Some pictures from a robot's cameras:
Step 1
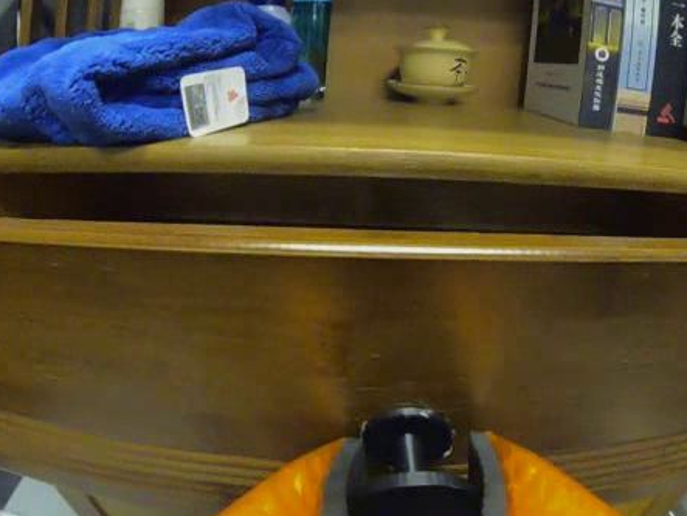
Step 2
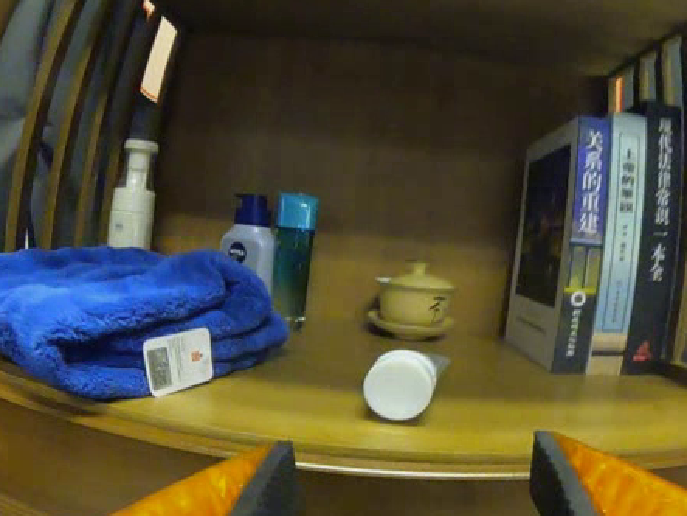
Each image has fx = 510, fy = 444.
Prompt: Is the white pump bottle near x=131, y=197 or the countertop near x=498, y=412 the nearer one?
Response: the countertop

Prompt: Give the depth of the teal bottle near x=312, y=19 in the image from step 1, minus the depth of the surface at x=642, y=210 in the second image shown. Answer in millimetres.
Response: 118 mm

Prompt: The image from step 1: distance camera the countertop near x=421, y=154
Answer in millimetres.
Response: 257 mm

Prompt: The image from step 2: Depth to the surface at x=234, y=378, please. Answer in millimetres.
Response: 329 mm

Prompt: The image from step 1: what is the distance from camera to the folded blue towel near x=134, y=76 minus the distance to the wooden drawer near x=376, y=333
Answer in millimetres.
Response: 113 mm

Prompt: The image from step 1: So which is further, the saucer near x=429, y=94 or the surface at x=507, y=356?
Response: the saucer near x=429, y=94

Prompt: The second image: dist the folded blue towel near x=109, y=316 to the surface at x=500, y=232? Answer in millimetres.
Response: 484 mm

